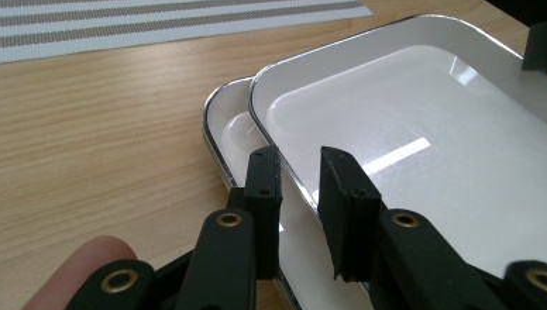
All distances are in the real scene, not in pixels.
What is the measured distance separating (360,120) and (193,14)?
0.152 m

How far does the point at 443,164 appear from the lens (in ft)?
0.532

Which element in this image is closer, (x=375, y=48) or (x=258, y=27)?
(x=375, y=48)

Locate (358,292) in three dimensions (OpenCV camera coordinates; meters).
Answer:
(0.028, 0.045, 0.099)

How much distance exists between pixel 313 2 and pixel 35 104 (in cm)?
22.8

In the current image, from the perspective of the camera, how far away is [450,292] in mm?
49

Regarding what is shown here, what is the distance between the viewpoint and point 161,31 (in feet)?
0.696

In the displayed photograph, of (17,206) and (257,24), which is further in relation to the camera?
(257,24)

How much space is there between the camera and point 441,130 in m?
0.172

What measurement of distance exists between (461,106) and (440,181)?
0.057 m

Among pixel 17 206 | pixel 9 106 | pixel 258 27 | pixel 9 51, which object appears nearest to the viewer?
pixel 17 206

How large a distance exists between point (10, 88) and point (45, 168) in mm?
61

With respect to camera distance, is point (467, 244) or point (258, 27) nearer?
point (467, 244)

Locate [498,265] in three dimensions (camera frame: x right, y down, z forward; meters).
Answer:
(0.097, 0.048, 0.132)

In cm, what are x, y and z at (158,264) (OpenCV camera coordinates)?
(-4.6, 4.4, 12.1)

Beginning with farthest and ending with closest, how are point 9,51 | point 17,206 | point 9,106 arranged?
point 9,51 > point 9,106 > point 17,206

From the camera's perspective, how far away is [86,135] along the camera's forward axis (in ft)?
0.498

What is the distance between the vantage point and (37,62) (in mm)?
176

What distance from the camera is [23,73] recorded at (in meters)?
0.169

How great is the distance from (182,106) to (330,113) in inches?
3.30

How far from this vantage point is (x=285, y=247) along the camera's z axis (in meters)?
0.105

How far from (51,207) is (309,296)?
112 mm

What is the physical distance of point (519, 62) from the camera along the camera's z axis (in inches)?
6.89
